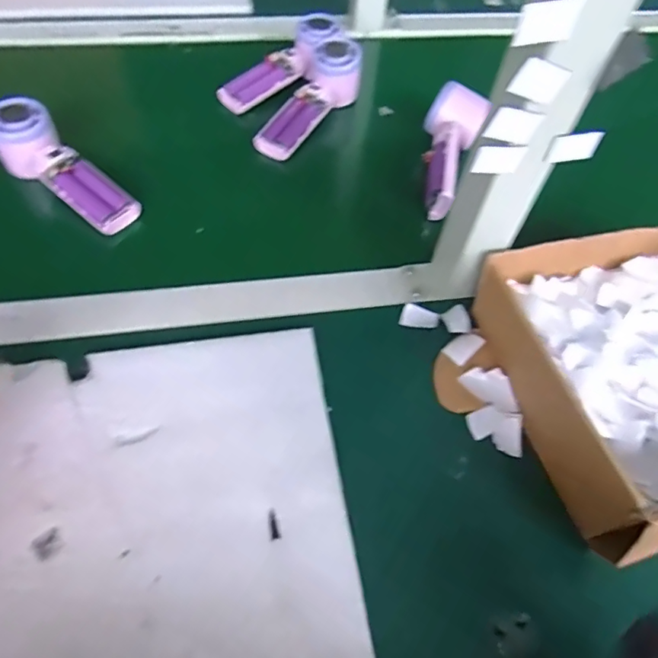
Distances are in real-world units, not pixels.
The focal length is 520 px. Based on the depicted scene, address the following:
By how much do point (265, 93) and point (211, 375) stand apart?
1.204 ft

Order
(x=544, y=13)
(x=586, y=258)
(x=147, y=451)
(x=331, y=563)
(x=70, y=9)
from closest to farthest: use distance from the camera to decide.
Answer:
1. (x=544, y=13)
2. (x=331, y=563)
3. (x=147, y=451)
4. (x=586, y=258)
5. (x=70, y=9)

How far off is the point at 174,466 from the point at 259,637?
124 millimetres

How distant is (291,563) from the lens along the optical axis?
33.6cm

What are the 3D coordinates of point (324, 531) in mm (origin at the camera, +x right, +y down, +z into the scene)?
(-3, 135, 348)

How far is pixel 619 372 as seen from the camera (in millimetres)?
406

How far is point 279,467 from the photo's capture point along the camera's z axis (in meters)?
0.371

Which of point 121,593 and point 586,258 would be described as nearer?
point 121,593

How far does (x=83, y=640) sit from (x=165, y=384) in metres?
0.169

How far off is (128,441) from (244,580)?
128 mm

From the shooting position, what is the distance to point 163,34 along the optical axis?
66.1 centimetres

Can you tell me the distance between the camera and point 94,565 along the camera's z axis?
12.94 inches

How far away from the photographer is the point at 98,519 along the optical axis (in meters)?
0.345

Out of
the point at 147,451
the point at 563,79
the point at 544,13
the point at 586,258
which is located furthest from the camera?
the point at 586,258

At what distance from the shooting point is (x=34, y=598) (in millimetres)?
317

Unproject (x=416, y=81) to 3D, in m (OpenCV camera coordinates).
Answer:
(0.132, -0.374, 0.789)

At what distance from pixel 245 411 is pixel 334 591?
13.8 cm

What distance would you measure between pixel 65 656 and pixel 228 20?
0.706 m

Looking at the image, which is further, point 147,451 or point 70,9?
point 70,9

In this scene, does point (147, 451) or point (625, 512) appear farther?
point (147, 451)

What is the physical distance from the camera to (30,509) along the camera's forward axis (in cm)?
34.6

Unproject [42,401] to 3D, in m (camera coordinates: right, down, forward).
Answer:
(-0.210, 0.053, 0.382)

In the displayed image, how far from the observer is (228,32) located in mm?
672
